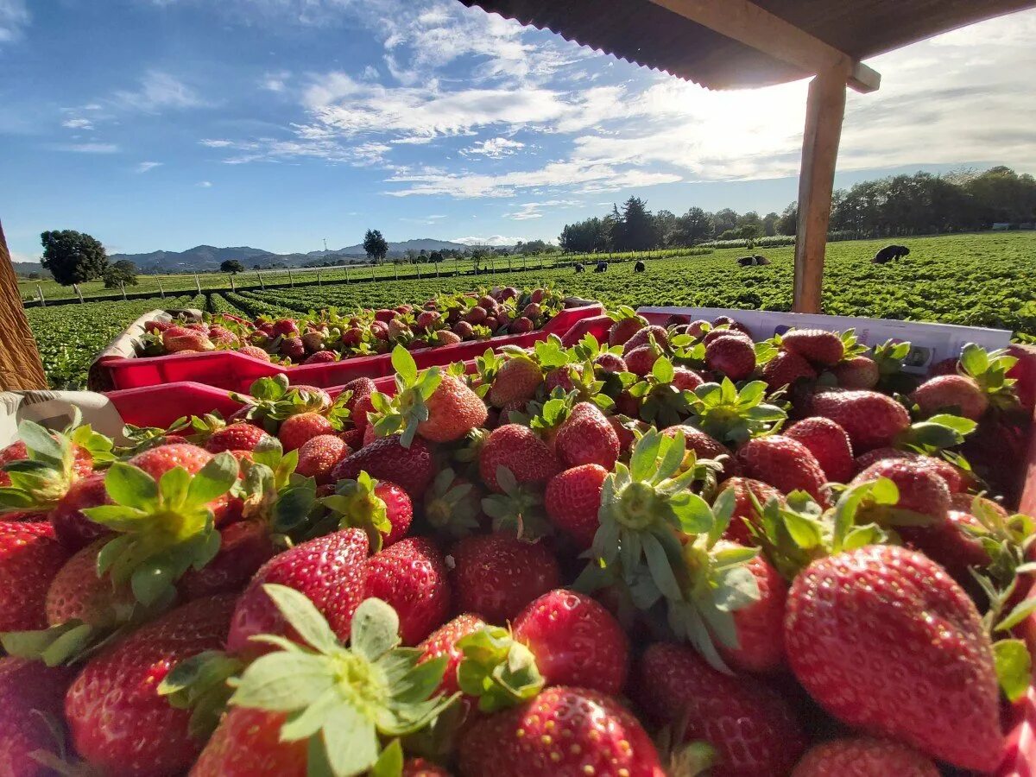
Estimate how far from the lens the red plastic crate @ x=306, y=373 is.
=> 61.3 cm.
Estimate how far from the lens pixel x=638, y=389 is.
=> 36.6 cm.
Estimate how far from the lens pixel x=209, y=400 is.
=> 45.5 cm.
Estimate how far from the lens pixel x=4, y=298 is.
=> 40.3 cm.
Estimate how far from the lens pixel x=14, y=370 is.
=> 40.6 cm.
